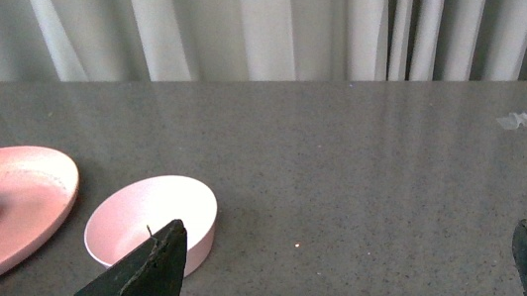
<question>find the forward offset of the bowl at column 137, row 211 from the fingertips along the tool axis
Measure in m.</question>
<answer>About 0.246m.</answer>
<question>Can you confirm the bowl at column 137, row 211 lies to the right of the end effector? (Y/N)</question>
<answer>N.</answer>
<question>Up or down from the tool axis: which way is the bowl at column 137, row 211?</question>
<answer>Down.</answer>
